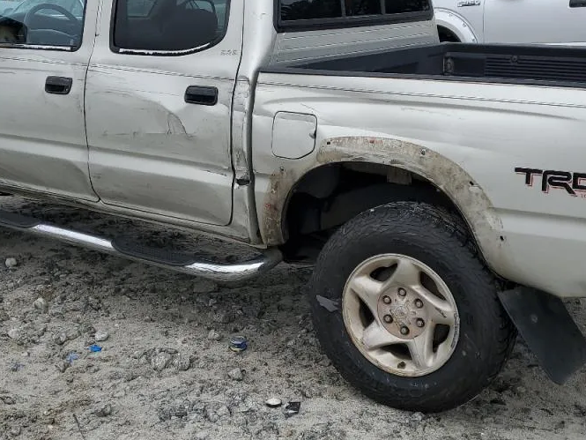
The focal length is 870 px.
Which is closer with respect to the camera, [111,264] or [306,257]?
[306,257]

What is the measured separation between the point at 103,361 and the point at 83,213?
7.36 feet

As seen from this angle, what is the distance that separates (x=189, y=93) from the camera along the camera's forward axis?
3.73 m

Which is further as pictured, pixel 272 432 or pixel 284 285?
pixel 284 285

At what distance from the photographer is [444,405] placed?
10.9 feet

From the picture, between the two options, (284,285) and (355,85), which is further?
(284,285)

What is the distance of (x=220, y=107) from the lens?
365 cm

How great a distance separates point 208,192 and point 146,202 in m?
0.42

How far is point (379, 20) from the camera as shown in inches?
173

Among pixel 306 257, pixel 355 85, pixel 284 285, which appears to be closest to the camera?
pixel 355 85

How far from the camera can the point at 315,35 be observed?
3.92 m

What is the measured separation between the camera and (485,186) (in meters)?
3.03

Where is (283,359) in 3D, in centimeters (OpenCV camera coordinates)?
(-4, 63, 402)

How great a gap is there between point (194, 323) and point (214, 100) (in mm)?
1289

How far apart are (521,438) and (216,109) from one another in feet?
5.87

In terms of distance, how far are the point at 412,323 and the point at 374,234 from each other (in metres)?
0.37

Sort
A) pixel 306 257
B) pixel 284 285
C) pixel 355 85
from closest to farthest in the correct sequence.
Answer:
pixel 355 85 < pixel 306 257 < pixel 284 285

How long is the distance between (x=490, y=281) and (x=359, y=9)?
68.2 inches

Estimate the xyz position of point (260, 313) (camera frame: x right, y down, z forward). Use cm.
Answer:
(-17, 48, 456)

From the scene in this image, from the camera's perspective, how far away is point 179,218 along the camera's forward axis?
13.1ft

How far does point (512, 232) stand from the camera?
9.89 ft

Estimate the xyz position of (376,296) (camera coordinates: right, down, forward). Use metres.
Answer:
(0.33, 0.30, 3.41)

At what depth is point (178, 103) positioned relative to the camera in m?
3.78
